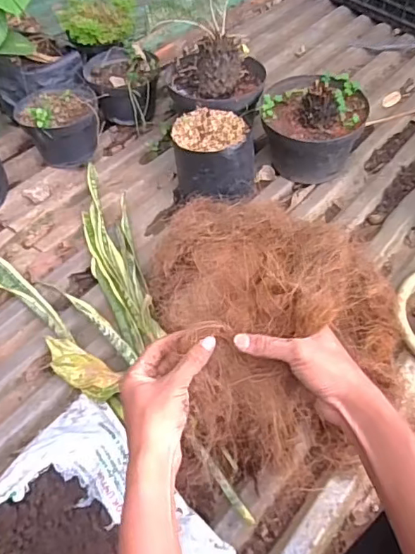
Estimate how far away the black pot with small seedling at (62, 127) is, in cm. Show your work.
Endpoints: (14, 118), (99, 118)
True span ≈ 18.8 cm
Apparent span = 99 - 14 = 85 px
Focal length ≈ 520 px
Depth = focal length · true span / apparent span = 520 · 18.8 / 85 = 115.0 cm
